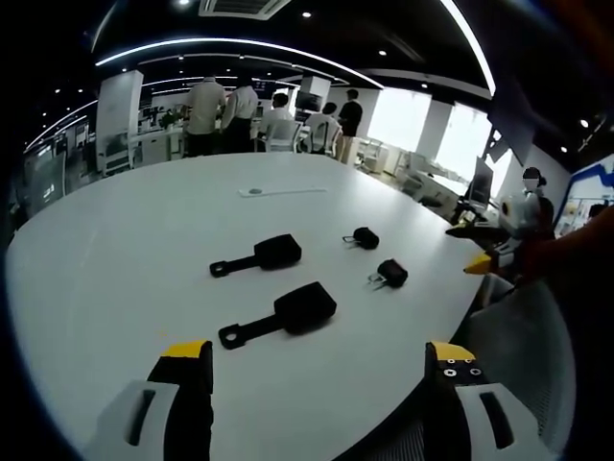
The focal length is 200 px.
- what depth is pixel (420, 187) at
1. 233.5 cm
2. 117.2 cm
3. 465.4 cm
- 1
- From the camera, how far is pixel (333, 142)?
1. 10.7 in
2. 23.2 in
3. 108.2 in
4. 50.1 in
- 3
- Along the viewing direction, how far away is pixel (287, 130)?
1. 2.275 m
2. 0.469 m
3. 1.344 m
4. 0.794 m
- 1
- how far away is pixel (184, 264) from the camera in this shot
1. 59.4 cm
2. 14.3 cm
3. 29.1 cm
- 3
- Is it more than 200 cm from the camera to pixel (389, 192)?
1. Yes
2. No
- 2
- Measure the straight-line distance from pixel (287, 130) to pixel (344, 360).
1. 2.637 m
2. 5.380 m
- 1
